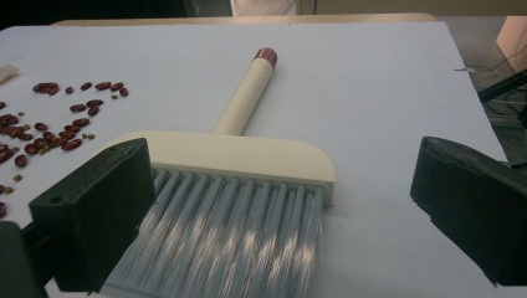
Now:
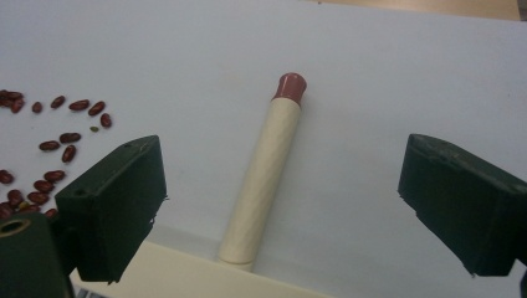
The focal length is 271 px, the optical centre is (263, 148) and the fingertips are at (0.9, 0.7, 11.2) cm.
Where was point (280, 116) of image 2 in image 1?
[257, 70]
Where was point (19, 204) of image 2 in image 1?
[51, 138]
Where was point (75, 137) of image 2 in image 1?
[98, 102]
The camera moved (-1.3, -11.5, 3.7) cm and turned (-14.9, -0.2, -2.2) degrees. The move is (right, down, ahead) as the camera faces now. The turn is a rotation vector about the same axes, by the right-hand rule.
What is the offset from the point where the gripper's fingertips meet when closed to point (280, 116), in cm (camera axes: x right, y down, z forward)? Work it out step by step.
Match in image 1: (257, 70)
Lens distortion: small
Without the rotation = (257, 70) rotated by (14.9, 0.2, 2.2) degrees = (262, -15)
Shift in y = -15 - 116 = -131 px
Pixels from centre = -15 - 148 = -163 px
Depth = (focal length × move down - pixels from centre × move ahead) / shift = (271 × (-11.5) - (-163) × 3.7) / (-131) = (-3116.5 - (-603.1)) / (-131) = -2513.4 / (-131) = 19.2 cm
Right of the camera = (x - centre x) × depth / focal length = (280 - 263) × 19.2 / 271 = 1.2 cm
Down from the camera = (y - centre y) × depth / focal length = (116 - 148) × 19.2 / 271 = -2.3 cm
Offset = (right, down, depth) - fingertips = (1.2, -2.3, 19.2) - (0.9, 0.7, 11.2) = (0.3, -3.0, 8.0) cm
Between the fingers? no
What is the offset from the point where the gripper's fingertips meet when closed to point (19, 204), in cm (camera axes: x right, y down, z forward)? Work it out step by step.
Match in image 1: (51, 138)
Lens distortion: small
Without the rotation = (51, 138) rotated by (14.9, 0.2, 2.2) degrees = (44, 57)
Shift in y = 57 - 204 = -147 px
Pixels from centre = 57 - 148 = -91 px
Depth = (focal length × move down - pixels from centre × move ahead) / shift = (271 × (-11.5) - (-91) × 3.7) / (-147) = (-3116.5 - (-336.7)) / (-147) = -2779.8 / (-147) = 18.9 cm
Right of the camera ≈ -17.2 cm
Down from the camera ≈ 3.9 cm
Offset = (right, down, depth) - fingertips = (-17.2, 3.9, 18.9) - (0.9, 0.7, 11.2) = (-18.1, 3.2, 7.7) cm
Between the fingers? no
